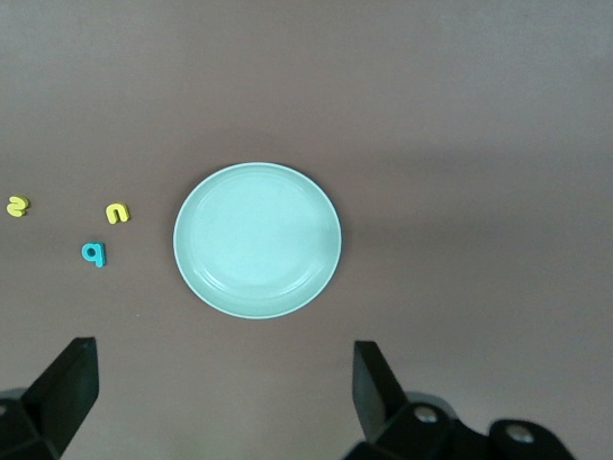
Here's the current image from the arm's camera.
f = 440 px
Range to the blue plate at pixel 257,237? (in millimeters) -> 537mm.
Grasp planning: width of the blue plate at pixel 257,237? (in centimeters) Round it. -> I'd say 20cm.
